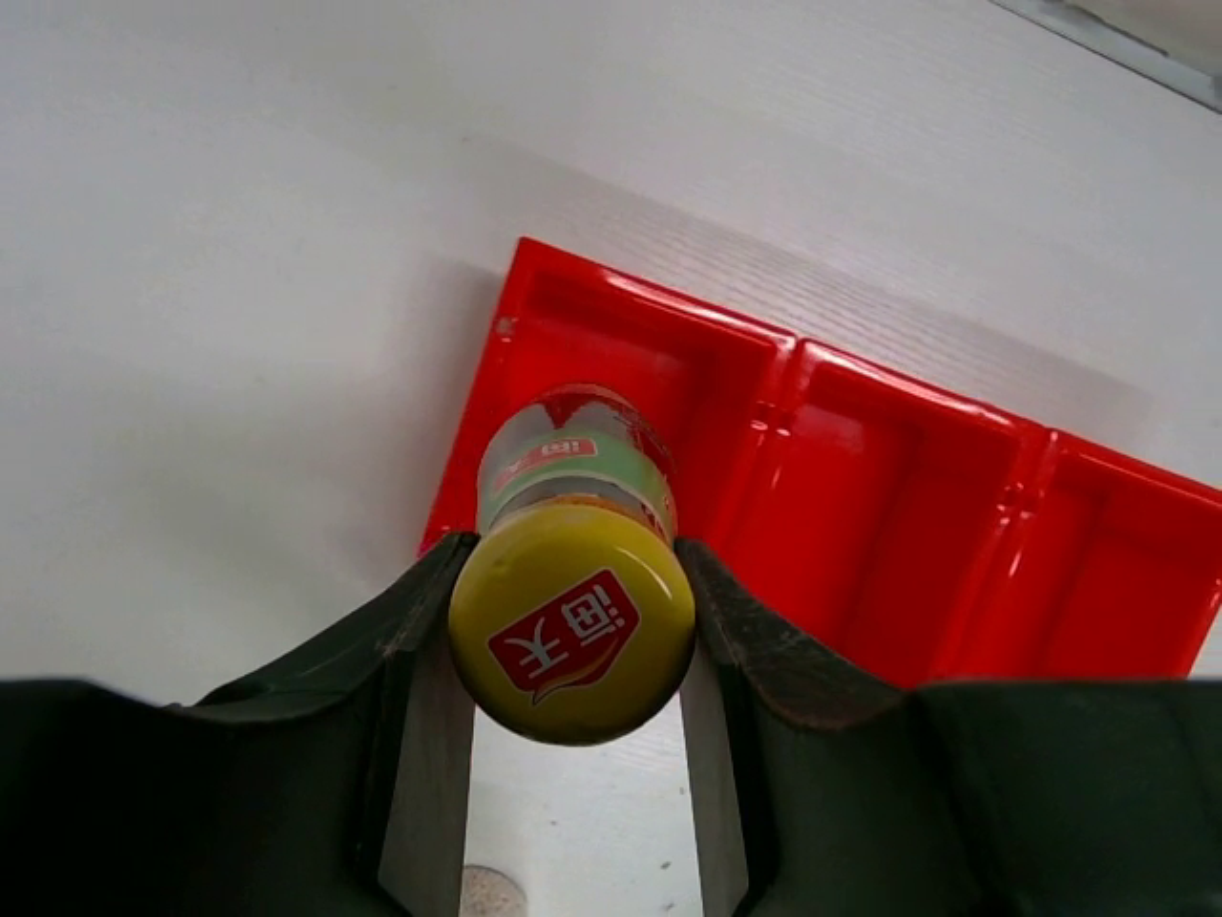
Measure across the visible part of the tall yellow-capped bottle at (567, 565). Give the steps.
Physical size ~ 3.1 cm
Edge pixels: (464, 565), (678, 565)
Apparent size = 678 - 464 = 214 px
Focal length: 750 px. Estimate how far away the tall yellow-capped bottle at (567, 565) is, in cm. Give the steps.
Depth = focal length * physical size / apparent size = 750 * 3.1 / 214 = 10.9 cm
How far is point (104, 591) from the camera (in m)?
0.360
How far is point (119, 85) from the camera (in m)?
0.326
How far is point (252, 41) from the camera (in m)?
0.328
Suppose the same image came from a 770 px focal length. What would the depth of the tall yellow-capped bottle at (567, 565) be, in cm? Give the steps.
Depth = focal length * physical size / apparent size = 770 * 3.1 / 214 = 11.2 cm
